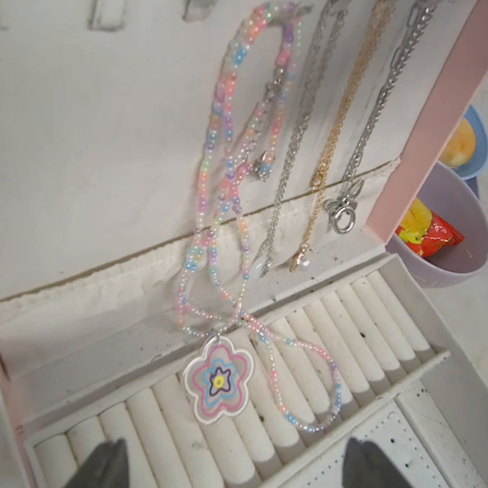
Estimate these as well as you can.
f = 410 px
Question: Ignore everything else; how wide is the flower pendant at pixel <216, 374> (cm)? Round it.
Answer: 3 cm.

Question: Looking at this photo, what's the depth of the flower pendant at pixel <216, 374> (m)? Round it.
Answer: 0.20 m.

